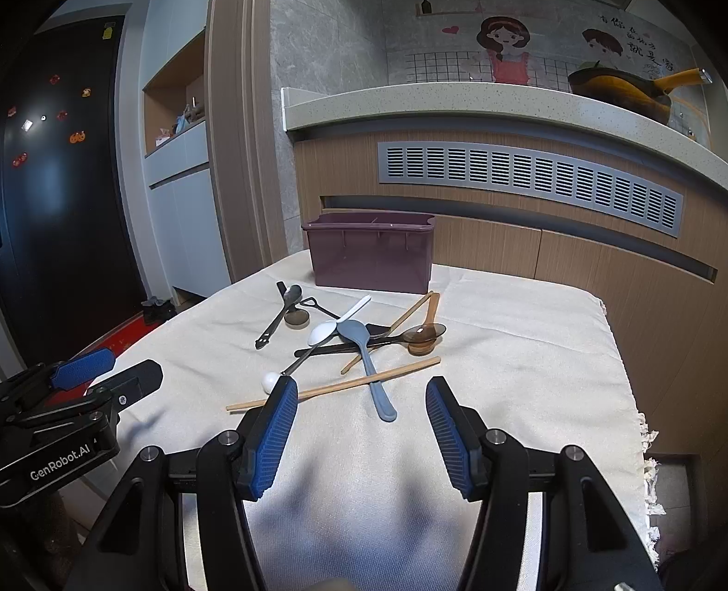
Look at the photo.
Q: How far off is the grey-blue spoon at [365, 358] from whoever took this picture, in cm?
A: 27.3 centimetres.
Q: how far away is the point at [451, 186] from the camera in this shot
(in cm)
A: 44.6 centimetres.
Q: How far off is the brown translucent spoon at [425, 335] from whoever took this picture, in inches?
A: 11.6 inches.
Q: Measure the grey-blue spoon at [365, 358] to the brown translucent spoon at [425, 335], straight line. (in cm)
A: 7.0 centimetres.
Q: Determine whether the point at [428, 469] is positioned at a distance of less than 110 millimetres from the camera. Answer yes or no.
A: No.
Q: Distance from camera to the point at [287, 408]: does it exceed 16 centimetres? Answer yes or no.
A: No.
